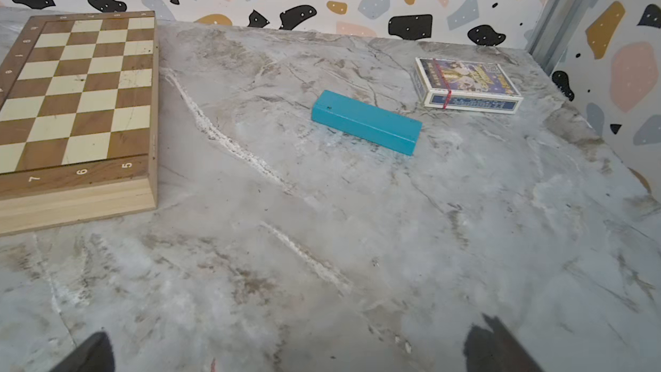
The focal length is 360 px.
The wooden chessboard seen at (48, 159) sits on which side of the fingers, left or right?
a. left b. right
a
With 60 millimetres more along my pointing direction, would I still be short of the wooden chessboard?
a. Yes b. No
a
